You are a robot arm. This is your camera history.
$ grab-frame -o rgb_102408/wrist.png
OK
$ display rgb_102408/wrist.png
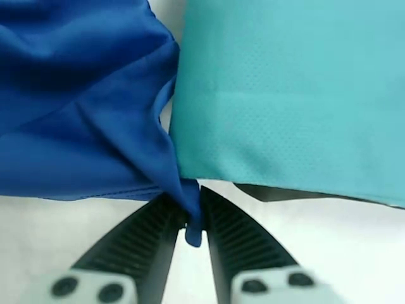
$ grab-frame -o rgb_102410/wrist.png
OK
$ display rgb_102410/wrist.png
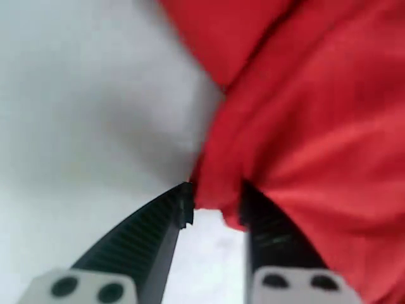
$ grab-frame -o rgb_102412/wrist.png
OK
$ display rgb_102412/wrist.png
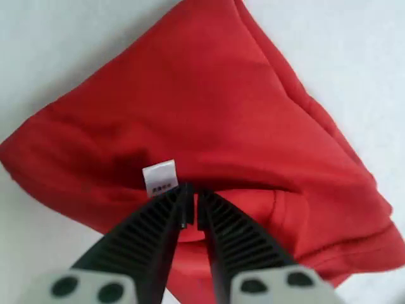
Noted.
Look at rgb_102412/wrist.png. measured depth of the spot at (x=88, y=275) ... 7.5 cm.
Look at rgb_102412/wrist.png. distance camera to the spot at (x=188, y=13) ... 14.6 cm.
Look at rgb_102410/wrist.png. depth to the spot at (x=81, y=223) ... 14.0 cm.
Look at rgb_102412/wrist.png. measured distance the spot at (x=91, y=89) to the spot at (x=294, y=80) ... 10.9 cm.
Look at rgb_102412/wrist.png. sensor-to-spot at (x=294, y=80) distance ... 15.7 cm.
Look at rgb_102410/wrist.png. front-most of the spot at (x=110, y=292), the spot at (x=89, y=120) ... The spot at (x=110, y=292).
